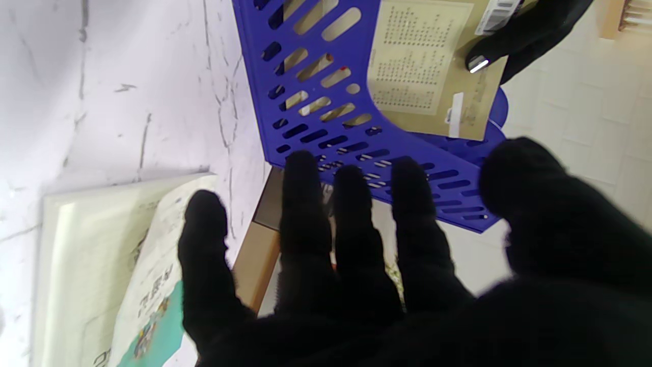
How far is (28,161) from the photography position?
0.14m

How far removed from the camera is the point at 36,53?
0.13 meters

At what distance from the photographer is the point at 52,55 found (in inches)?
5.28

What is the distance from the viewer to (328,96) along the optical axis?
0.26 meters

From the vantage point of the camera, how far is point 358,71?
23.1 cm

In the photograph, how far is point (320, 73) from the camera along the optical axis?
0.25 m
